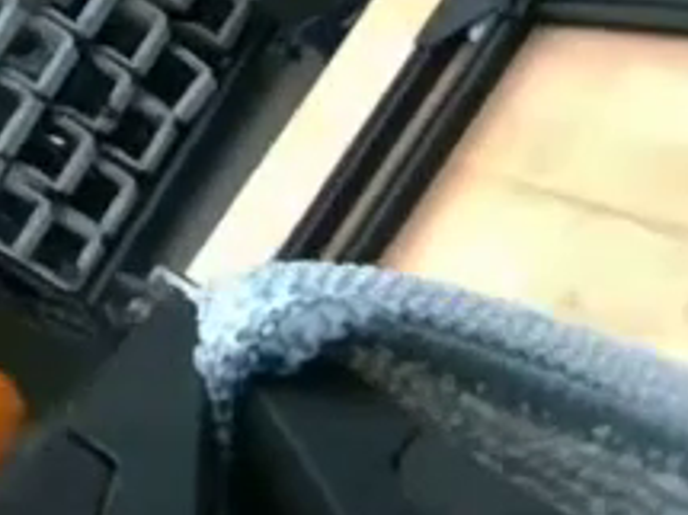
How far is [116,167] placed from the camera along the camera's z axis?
2257 mm

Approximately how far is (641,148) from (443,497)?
596 millimetres

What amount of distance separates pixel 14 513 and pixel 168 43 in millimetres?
2315

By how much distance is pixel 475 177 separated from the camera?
0.71m

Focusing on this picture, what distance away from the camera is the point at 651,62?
667mm

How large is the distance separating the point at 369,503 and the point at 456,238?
62.6 centimetres

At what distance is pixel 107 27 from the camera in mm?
2224

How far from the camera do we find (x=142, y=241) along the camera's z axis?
7.591 feet

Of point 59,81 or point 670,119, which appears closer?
point 670,119

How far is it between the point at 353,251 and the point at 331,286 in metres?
0.62

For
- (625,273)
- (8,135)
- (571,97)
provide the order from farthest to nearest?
(8,135)
(571,97)
(625,273)

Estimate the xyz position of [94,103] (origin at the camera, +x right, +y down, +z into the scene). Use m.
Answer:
(-0.550, -0.339, 2.229)

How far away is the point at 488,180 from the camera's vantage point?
2.293 feet

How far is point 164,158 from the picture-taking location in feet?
7.62

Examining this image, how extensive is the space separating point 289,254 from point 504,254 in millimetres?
160

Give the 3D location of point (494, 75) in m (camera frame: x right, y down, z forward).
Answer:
(0.098, -0.125, 0.739)

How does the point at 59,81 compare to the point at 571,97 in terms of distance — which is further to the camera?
the point at 59,81

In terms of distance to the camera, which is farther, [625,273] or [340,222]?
[340,222]

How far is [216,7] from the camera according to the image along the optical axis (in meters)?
2.35

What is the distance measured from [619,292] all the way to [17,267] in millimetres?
1824

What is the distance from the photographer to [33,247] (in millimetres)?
2190

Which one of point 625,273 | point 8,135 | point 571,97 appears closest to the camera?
point 625,273

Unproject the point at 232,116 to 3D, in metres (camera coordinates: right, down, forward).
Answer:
(-0.262, -0.326, 2.395)
